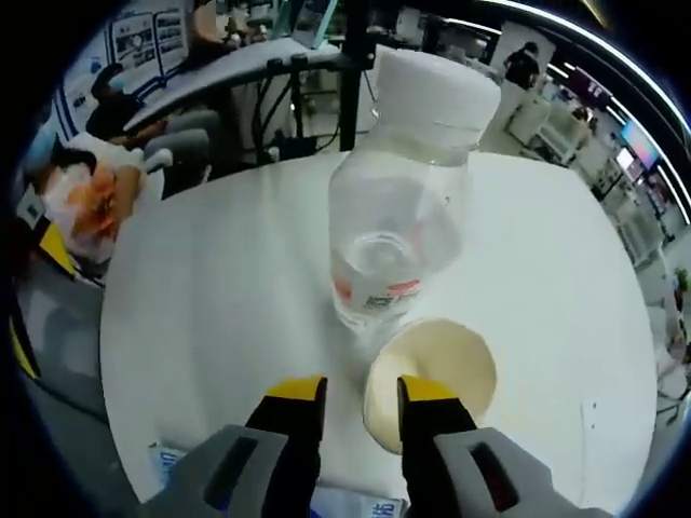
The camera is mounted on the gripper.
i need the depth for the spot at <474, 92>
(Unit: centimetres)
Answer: 3.3cm or so.
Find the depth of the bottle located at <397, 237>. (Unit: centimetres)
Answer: Depth: 6.9cm.
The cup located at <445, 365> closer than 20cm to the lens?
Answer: Yep.
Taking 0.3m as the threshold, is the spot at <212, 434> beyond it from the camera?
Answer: Nope.
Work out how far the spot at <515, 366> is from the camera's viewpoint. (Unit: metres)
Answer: 0.172m or so.
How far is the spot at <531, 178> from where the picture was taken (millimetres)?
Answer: The depth is 338mm.
